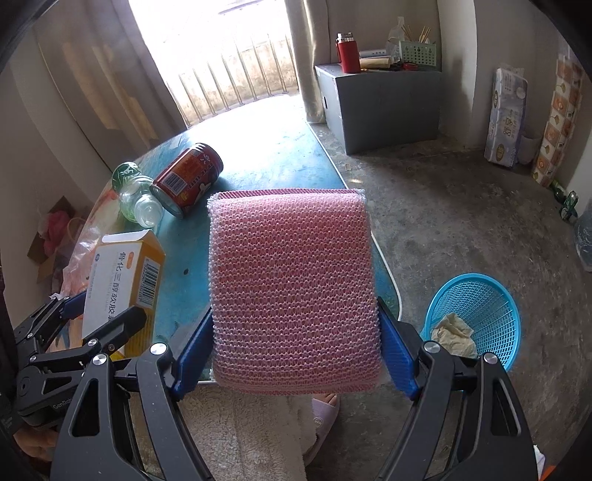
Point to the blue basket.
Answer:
(492, 296)

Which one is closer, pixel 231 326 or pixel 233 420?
pixel 231 326

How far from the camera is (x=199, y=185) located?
27.3 centimetres

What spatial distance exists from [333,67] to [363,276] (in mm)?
1156

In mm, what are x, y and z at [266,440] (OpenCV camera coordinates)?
(-26, 189, 160)

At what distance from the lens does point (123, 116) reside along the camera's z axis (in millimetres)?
830

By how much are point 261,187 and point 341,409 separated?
0.57 metres

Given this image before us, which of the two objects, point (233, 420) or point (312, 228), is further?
point (233, 420)

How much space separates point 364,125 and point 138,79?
3.751 ft

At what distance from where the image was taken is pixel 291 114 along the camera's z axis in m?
0.40

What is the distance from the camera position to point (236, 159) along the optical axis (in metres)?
0.34

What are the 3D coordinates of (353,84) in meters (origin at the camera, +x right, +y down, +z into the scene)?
(0.248, -0.658, 0.742)

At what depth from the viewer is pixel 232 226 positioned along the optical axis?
0.11 meters

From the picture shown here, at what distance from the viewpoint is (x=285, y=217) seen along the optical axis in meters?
0.11

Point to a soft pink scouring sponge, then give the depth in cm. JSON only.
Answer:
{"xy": [292, 288], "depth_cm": 10.2}

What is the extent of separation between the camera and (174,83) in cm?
156.9

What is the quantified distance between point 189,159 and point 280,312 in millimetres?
249

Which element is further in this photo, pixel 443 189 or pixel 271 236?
pixel 443 189

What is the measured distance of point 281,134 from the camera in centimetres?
35.3
